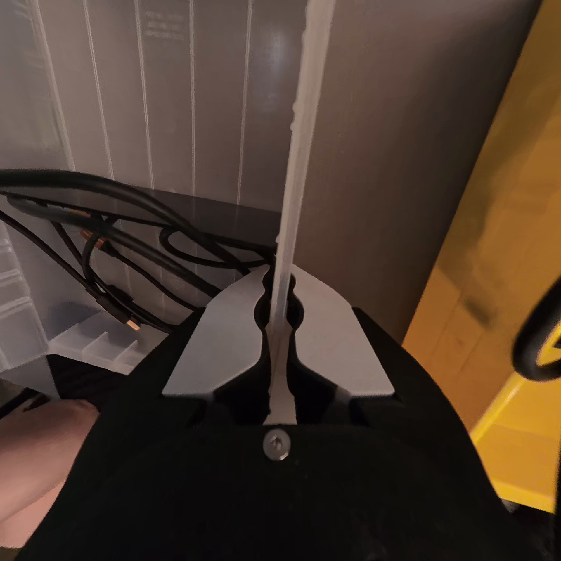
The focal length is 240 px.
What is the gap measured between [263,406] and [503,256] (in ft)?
0.515

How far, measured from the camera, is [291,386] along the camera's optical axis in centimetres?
7.6

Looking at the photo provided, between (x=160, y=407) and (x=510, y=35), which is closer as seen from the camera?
(x=160, y=407)

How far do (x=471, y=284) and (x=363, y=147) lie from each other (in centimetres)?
9.7

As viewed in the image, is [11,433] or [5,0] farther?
[11,433]

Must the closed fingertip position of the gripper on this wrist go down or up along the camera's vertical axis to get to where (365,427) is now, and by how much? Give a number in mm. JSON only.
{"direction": "down", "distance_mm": 40}

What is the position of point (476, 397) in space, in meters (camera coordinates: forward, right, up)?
(0.089, 0.074, -0.044)

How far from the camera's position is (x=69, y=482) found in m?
0.048

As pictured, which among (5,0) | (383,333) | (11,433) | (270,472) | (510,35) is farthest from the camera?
(11,433)

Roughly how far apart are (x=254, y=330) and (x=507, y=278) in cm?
9.5

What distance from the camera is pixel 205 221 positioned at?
131mm

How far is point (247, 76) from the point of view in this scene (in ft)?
0.460

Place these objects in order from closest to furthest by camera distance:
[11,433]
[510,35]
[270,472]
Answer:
[270,472] < [510,35] < [11,433]

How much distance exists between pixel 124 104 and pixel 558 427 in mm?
407

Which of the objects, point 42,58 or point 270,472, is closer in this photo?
point 270,472

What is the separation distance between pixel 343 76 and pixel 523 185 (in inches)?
4.13

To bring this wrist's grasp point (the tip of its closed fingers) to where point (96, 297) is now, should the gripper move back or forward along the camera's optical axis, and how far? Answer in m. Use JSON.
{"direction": "forward", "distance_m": 0.054}

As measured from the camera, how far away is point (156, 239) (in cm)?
19.3

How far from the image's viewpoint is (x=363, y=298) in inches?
7.18

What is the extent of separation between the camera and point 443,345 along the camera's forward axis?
12.2 cm

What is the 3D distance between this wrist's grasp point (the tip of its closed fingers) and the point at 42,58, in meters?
0.214

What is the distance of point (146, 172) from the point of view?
0.580 feet

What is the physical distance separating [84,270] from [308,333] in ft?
0.660

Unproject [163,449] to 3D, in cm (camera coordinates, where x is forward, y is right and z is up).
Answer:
(4.9, -2.4, -3.5)

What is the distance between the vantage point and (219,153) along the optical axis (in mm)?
161

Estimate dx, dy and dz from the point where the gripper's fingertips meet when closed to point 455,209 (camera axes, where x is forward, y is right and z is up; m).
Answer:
(0.001, 0.110, 0.037)

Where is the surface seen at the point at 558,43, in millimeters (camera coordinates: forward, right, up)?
(88, 104, 89)
